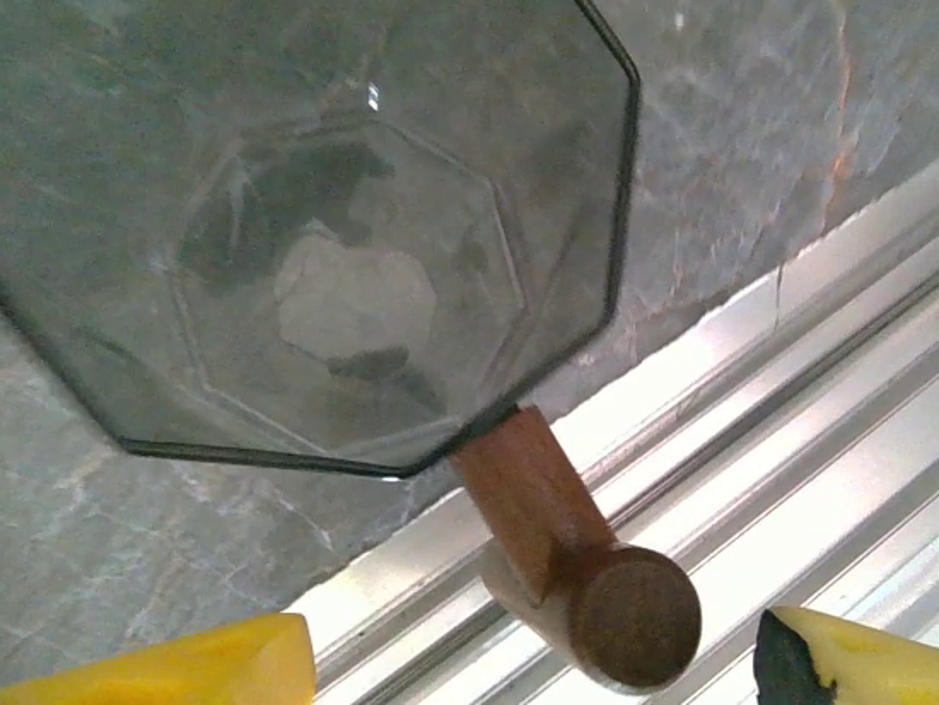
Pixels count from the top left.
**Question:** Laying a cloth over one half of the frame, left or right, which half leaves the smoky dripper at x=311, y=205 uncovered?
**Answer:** right

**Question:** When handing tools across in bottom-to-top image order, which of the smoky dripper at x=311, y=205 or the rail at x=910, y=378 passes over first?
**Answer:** the rail

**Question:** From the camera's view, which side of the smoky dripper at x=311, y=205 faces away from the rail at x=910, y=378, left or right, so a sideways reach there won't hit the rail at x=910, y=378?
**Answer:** left

